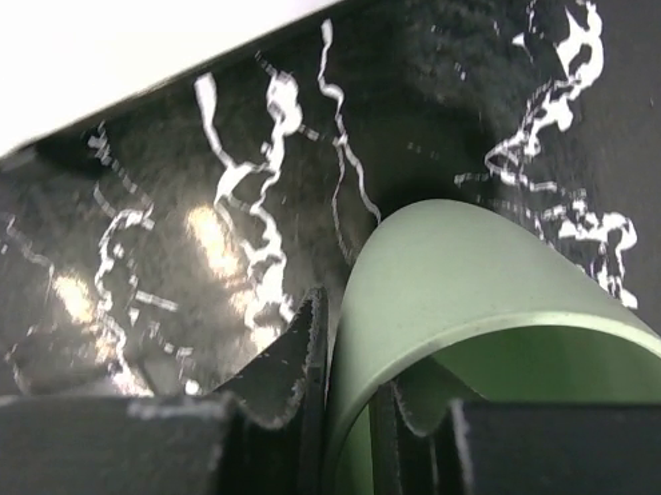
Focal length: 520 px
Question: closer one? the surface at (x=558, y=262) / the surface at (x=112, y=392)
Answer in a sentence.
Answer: The nearer one is the surface at (x=558, y=262).

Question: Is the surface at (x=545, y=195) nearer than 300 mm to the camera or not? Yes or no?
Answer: yes

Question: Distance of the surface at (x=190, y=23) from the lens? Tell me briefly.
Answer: Roughly 146 mm from the viewpoint.

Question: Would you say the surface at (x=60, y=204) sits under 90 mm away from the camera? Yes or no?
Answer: no

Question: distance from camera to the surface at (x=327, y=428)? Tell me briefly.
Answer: Estimated at 96 mm.

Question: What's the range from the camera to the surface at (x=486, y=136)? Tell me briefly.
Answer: Depth: 189 mm.

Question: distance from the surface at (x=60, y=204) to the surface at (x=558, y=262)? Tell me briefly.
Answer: About 180 mm apart.

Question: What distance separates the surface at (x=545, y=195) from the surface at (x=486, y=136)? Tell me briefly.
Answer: About 33 mm apart.

